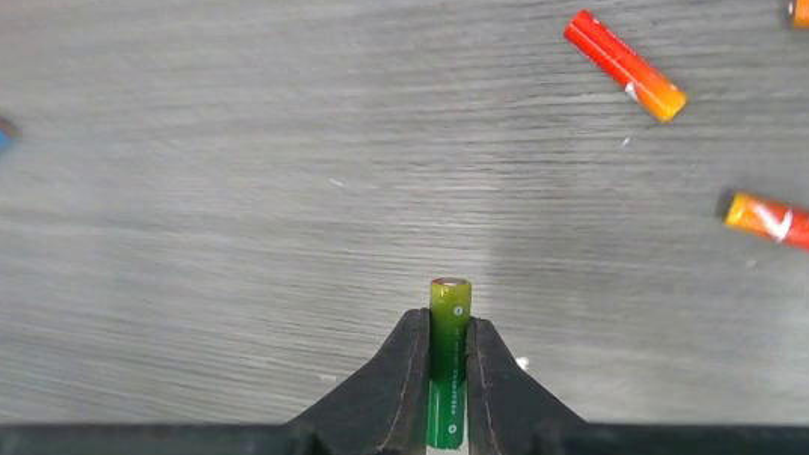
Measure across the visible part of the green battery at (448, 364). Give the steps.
True size ≈ 4.3 cm
Endpoints: (447, 449), (450, 279)
Apparent size = √((450 − 447)² + (449 − 279)²) = 170 px
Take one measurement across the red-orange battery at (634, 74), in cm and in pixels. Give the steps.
True size ≈ 4.2 cm
Endpoints: (571, 20), (677, 112)
Apparent size = √((677 − 571)² + (112 − 20)²) = 140 px
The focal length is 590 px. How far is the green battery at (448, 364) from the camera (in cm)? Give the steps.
Depth = focal length × true size ÷ apparent size = 590 × 4.3 ÷ 170 = 14.9 cm
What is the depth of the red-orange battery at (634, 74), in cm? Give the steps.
Depth = focal length × true size ÷ apparent size = 590 × 4.2 ÷ 140 = 17.7 cm
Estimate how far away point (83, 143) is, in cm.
26.5
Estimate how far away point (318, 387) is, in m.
0.239
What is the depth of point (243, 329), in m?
0.248
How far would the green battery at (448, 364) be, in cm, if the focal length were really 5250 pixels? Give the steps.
Depth = focal length × true size ÷ apparent size = 5250 × 4.3 ÷ 170 = 132.8 cm
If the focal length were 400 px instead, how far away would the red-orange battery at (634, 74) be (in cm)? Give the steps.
Depth = focal length × true size ÷ apparent size = 400 × 4.2 ÷ 140 = 12.0 cm
